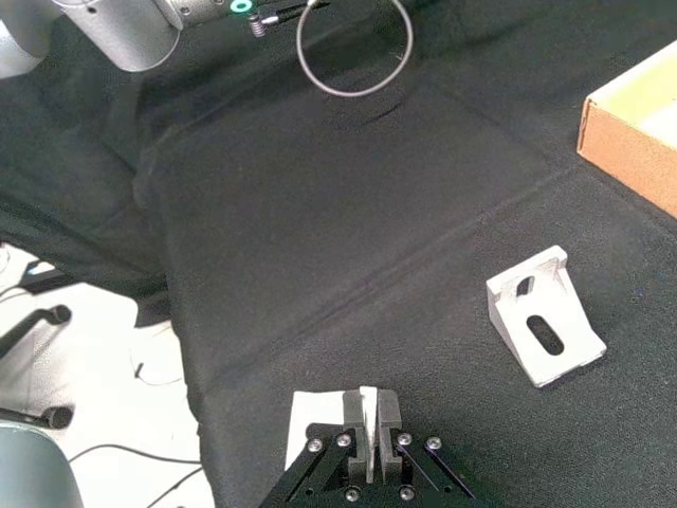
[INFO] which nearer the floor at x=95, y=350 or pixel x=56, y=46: pixel x=56, y=46
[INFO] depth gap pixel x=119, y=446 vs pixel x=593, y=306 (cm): 86
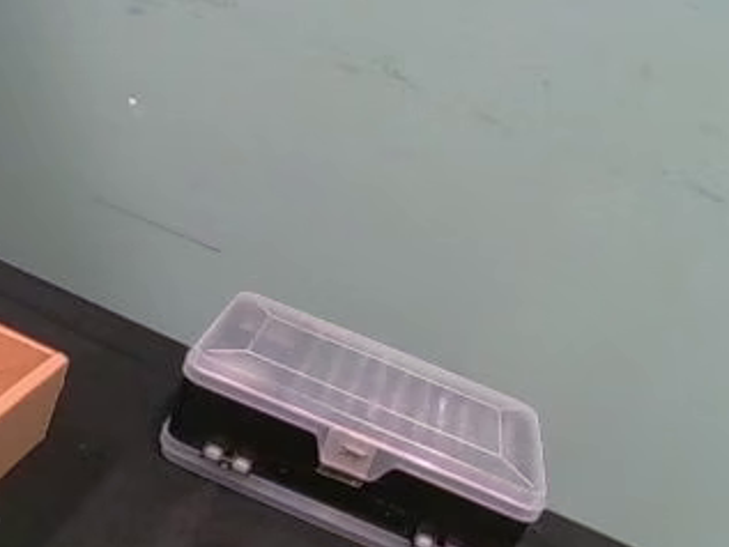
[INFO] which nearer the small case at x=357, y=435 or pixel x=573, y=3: small case at x=357, y=435
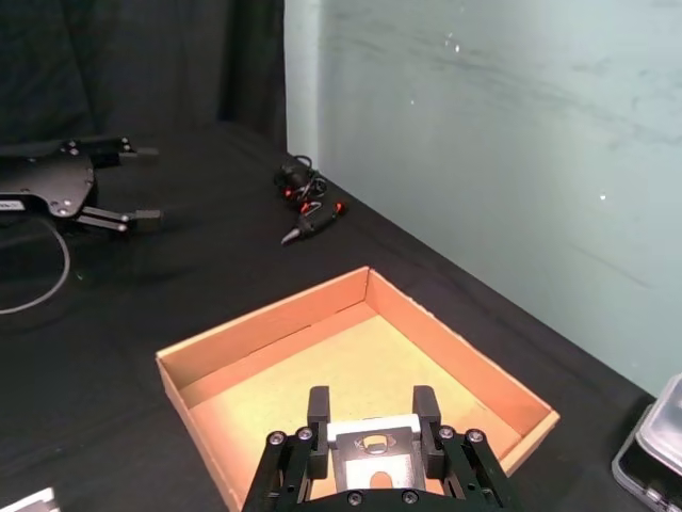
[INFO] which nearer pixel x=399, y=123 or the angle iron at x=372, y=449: angle iron at x=372, y=449
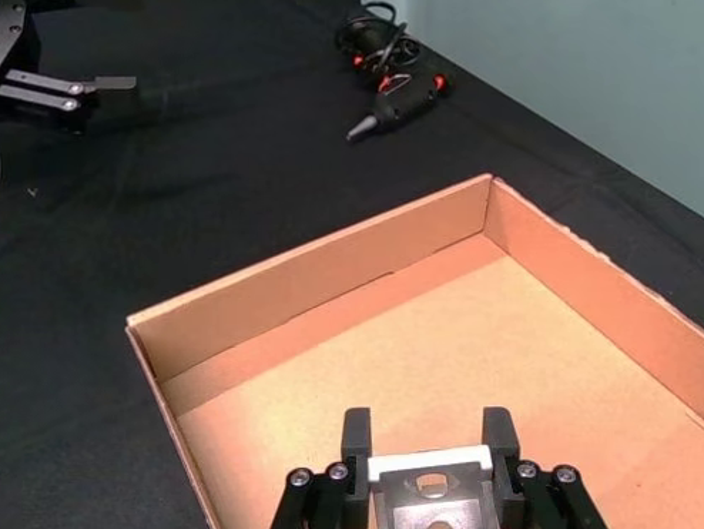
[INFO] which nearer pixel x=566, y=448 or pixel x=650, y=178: pixel x=566, y=448
